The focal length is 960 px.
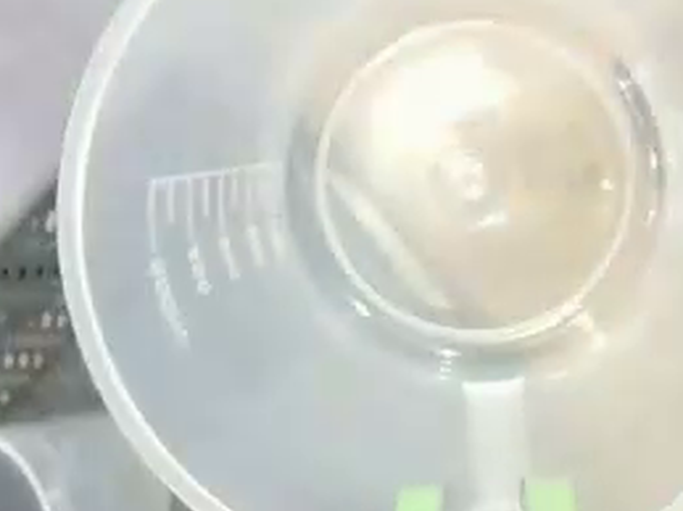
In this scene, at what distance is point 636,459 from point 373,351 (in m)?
0.064

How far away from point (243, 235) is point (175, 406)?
0.136 feet

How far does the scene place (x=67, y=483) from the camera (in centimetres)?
43.0

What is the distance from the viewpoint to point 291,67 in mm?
153

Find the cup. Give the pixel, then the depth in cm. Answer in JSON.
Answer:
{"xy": [449, 167], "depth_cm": 17.8}

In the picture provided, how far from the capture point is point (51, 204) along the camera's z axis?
410 millimetres

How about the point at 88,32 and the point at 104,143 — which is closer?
the point at 104,143

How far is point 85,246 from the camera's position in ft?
0.375

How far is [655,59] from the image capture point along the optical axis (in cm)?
13.8

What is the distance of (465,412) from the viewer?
0.559 feet

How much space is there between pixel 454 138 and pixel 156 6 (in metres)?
0.082

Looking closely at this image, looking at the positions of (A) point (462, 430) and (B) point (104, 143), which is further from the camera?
(A) point (462, 430)

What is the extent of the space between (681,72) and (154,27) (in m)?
0.075

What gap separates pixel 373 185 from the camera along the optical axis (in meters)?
0.181

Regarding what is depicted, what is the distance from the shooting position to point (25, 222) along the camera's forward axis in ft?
1.331

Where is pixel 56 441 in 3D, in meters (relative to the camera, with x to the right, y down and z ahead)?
(-0.140, 0.090, 0.448)

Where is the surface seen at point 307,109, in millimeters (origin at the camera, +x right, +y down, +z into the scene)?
(-6, -26, 169)
